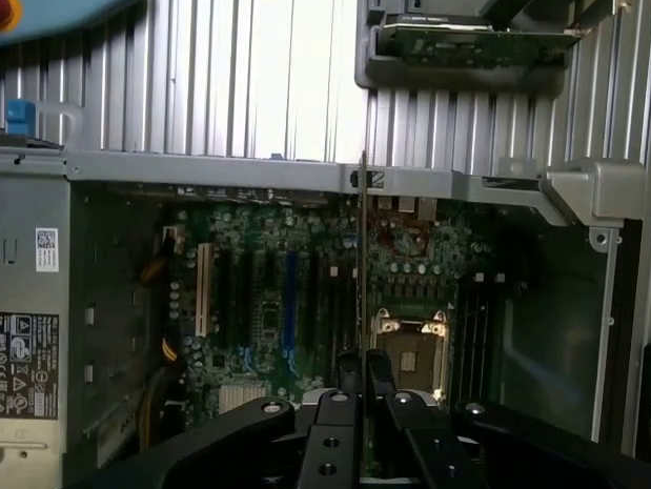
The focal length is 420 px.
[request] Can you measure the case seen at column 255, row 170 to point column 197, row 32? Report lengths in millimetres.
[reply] I'd say 240 millimeters.
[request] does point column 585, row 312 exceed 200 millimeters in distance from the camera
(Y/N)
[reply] Y
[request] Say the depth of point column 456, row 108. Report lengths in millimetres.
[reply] 410 millimeters.
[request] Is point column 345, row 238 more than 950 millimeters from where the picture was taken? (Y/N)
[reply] N
